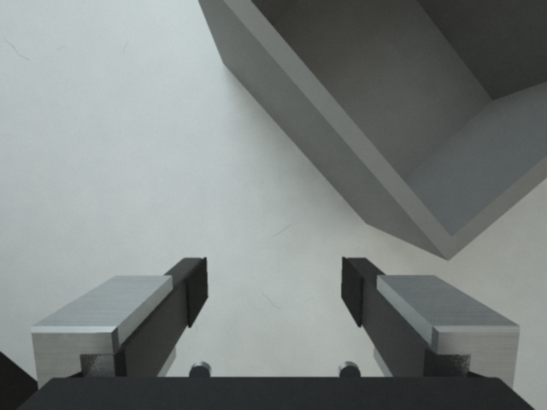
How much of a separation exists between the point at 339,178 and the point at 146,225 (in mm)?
156

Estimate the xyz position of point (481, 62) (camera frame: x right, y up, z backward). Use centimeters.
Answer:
(15.1, 10.3, -16.3)

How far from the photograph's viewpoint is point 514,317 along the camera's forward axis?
0.658ft

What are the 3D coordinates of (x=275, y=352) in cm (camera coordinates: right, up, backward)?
(0.2, -13.1, -20.0)

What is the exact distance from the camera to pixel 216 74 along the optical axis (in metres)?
0.173

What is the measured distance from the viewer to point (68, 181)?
0.180m

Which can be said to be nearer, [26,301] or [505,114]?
[505,114]

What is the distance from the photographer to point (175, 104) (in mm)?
175

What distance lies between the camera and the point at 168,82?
173mm

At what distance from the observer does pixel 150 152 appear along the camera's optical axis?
179mm

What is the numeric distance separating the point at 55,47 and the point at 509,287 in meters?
0.417

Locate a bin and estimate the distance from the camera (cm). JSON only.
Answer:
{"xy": [408, 99], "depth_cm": 17.5}

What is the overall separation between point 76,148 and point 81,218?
0.183 ft

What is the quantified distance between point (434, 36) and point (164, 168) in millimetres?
231

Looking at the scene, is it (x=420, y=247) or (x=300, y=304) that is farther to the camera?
(x=300, y=304)

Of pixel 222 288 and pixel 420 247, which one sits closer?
pixel 420 247

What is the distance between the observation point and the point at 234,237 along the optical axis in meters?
0.188

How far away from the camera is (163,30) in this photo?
169 millimetres
